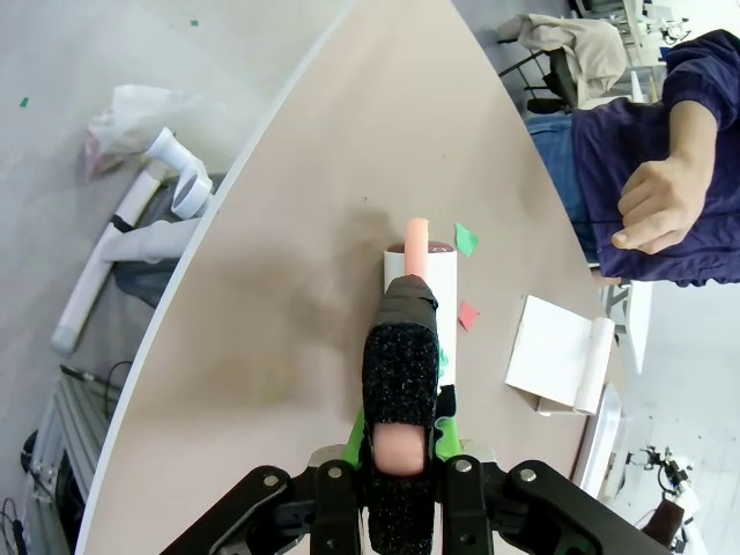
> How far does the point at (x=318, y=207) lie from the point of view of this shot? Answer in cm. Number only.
23.4
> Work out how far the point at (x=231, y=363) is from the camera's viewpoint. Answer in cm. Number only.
19.6
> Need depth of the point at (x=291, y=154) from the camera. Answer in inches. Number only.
8.6
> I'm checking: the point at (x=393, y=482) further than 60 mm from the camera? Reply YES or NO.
YES
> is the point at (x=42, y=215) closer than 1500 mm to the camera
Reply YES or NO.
YES
